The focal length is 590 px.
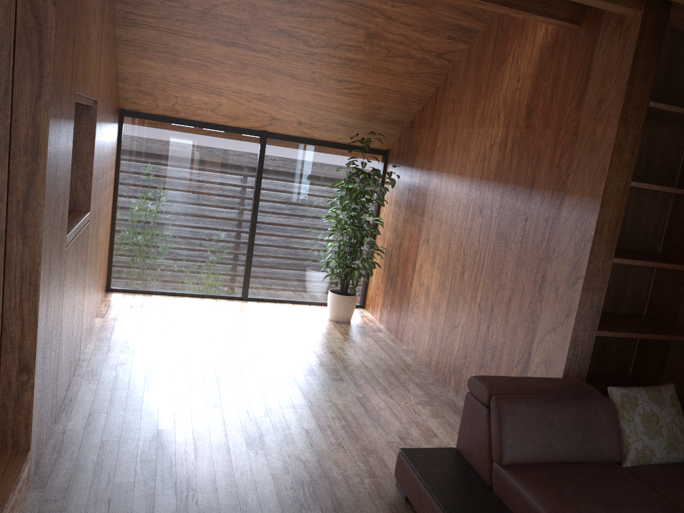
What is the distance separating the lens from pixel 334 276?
5.73m

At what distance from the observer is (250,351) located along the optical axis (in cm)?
420

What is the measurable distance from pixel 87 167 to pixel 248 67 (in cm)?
152

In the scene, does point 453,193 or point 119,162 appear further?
point 119,162

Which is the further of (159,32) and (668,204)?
(159,32)

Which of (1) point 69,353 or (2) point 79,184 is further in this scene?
(2) point 79,184

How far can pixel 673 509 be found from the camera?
230 cm

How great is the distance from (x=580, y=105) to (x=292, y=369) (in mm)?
2387

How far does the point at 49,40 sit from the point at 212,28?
215cm

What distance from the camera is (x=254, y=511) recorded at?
2404 millimetres

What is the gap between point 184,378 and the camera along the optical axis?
358 centimetres

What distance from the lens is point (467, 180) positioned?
409 cm

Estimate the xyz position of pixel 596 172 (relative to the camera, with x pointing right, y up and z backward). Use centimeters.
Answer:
(119, 42, -287)

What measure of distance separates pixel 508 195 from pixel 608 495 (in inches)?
72.1

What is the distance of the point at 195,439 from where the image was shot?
2.89 m

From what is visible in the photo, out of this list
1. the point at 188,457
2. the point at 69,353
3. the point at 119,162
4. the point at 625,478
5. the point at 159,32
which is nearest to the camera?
the point at 625,478

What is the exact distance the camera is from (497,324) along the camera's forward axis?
3.58m

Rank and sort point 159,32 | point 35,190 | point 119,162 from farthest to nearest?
point 119,162
point 159,32
point 35,190

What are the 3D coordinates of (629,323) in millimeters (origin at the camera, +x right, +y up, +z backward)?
(1533, -352, -3268)

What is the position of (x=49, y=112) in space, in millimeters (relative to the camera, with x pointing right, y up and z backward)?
(-1057, 515, -2068)

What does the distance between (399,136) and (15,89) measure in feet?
12.3

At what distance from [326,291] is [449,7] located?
9.34 feet

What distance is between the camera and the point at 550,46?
10.9 ft
